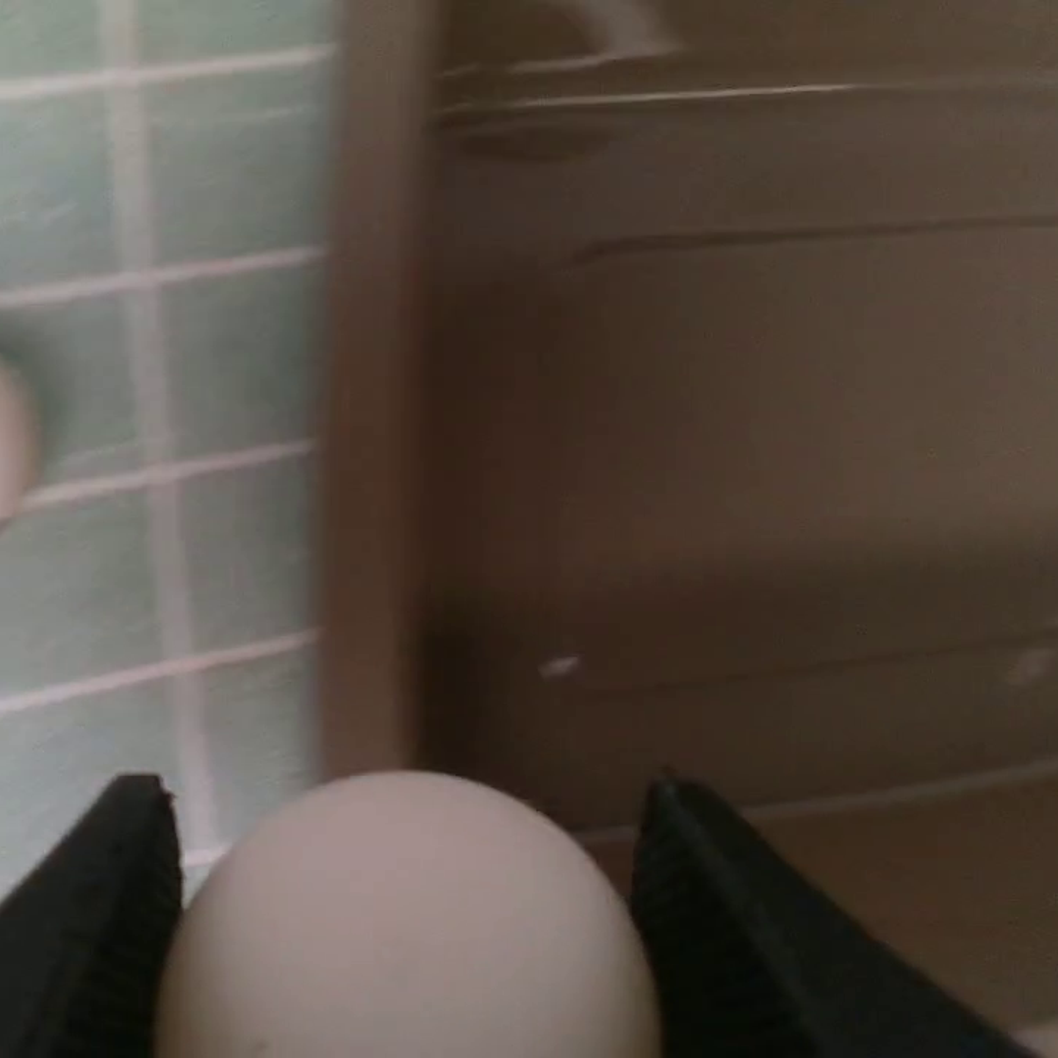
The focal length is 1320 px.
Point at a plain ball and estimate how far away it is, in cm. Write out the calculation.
Pixel: (409, 927)
Endpoints: (185, 915), (628, 915)
Size in pixels = 628 - 185 = 443 px
True size ≈ 3.5 cm
Distance from the camera = focal length * true size / size in pixels = 1320 * 3.5 / 443 = 10.4 cm
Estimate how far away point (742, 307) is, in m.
0.300
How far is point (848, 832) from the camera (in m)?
0.297
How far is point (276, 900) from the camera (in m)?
0.101
